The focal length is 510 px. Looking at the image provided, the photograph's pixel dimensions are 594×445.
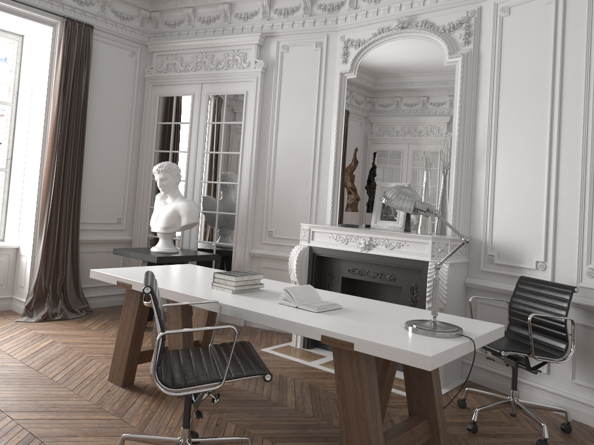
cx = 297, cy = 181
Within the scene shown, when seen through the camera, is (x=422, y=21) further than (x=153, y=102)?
No

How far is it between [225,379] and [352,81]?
3.51 meters

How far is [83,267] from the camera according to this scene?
570cm

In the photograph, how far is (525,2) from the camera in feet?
13.1

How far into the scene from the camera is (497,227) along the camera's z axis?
4040 millimetres

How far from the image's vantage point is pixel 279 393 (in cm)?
357

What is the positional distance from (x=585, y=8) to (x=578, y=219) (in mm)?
1486

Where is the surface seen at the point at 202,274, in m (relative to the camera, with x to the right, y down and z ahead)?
(-0.71, 0.70, 3.81)

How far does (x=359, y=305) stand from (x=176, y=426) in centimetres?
126

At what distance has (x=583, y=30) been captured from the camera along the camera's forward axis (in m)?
3.62

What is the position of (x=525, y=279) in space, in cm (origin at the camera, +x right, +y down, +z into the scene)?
(158, 68, 355)

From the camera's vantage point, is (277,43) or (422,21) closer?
(422,21)

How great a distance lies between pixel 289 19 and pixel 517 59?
243 centimetres

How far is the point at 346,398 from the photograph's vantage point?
2340mm

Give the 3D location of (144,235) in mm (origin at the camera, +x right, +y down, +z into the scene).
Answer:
(-1791, 643, 6031)

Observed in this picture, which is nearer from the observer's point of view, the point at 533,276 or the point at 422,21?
the point at 533,276

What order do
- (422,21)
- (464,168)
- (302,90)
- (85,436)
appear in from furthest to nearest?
(302,90)
(422,21)
(464,168)
(85,436)

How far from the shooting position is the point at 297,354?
4.49 meters

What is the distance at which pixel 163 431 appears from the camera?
286cm

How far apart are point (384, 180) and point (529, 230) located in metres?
1.36

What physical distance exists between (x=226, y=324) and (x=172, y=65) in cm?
302

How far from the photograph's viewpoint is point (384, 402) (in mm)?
2607

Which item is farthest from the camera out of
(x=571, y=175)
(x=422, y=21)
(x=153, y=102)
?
(x=153, y=102)
